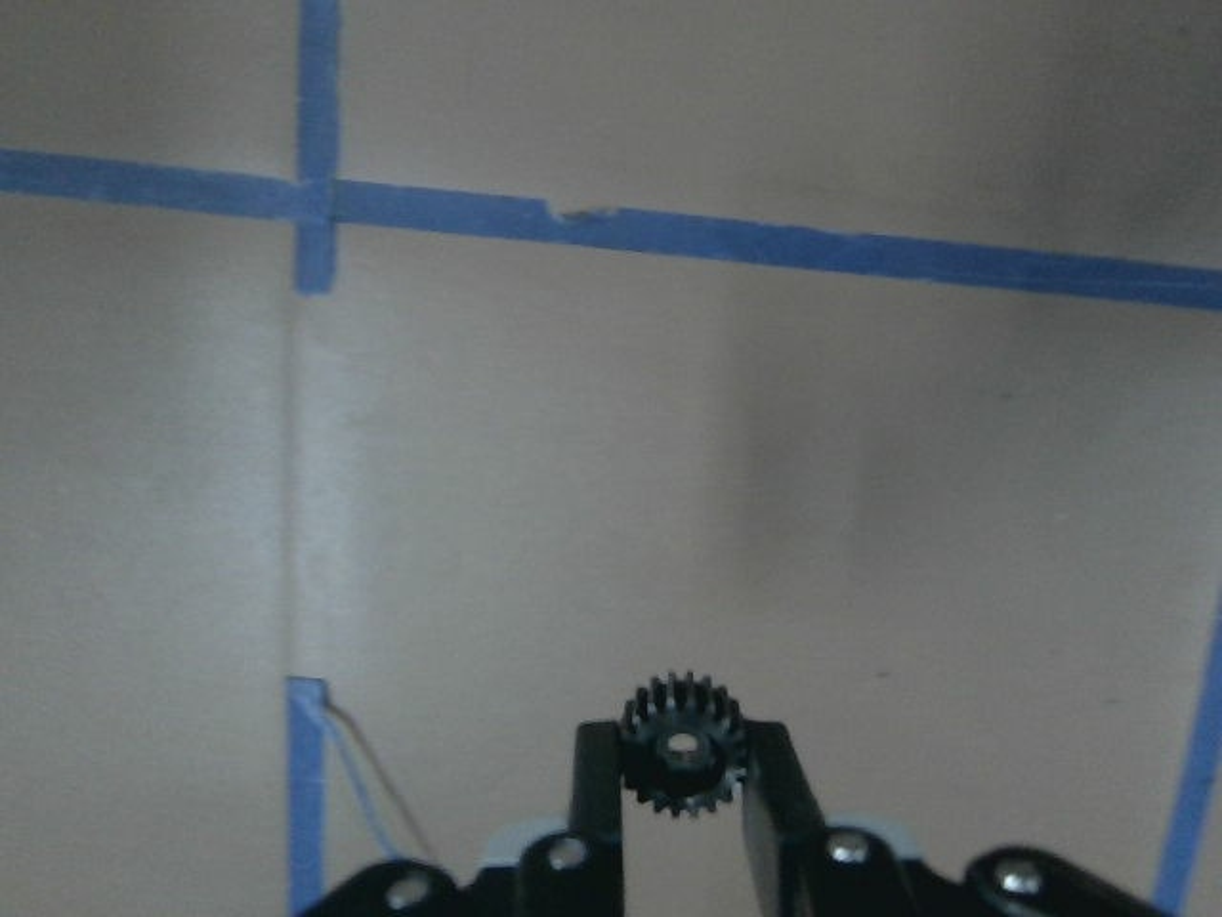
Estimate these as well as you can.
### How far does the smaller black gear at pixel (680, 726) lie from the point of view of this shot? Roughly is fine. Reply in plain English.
The camera is separated from the smaller black gear at pixel (680, 726) by 0.16 m.

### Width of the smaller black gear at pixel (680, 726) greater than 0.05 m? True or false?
False

